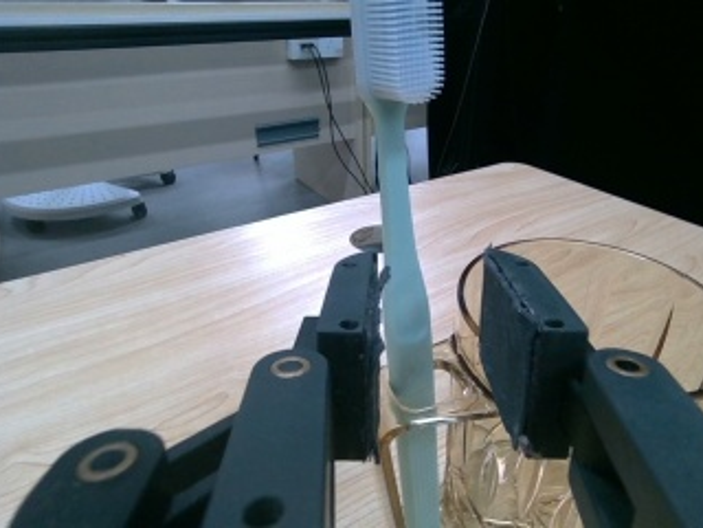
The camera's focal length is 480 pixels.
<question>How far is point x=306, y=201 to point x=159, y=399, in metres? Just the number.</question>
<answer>1.81</answer>
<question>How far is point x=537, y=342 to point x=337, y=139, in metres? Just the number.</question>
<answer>1.61</answer>
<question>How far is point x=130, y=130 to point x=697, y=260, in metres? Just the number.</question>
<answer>1.36</answer>
